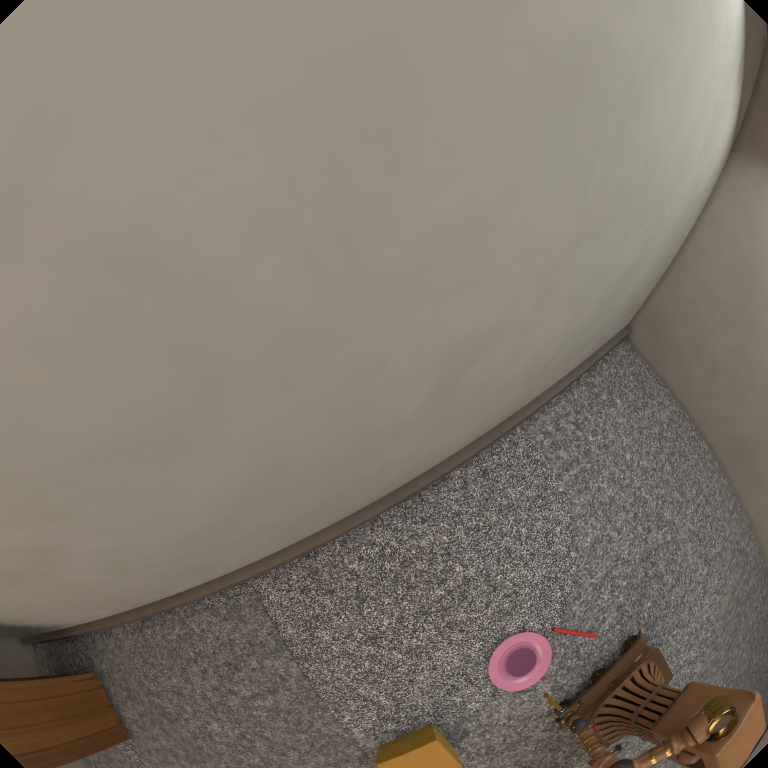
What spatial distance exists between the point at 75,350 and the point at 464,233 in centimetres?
38.3

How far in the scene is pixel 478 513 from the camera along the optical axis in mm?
1273

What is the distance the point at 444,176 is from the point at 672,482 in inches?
81.90

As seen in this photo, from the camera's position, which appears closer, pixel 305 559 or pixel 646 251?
pixel 646 251

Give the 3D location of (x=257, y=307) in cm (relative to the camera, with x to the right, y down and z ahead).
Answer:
(-10.7, -6.5, 24.9)

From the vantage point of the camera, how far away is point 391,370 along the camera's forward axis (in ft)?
1.505

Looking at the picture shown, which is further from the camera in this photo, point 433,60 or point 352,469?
point 352,469

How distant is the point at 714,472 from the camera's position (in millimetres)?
1237

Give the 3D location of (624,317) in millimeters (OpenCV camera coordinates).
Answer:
(1367, -378, 1413)

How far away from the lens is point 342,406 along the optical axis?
46.4cm

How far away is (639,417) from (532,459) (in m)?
0.851

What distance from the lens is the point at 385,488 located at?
1119 millimetres

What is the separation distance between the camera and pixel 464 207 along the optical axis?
10.92 inches

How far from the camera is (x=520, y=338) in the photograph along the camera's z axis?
2.160ft

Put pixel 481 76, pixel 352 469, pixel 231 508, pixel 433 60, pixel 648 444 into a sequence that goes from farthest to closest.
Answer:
pixel 648 444, pixel 352 469, pixel 231 508, pixel 481 76, pixel 433 60

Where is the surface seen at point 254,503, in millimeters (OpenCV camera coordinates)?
(-265, 245, 581)

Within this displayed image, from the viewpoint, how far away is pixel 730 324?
38.81 inches

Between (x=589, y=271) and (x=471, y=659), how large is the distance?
1.447 meters

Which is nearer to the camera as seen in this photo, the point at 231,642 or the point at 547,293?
the point at 547,293

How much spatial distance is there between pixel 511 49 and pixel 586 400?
1.793m

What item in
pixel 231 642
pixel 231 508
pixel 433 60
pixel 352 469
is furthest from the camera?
pixel 231 642

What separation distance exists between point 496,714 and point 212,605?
135.2 cm

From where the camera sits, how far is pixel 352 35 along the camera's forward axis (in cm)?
10.7
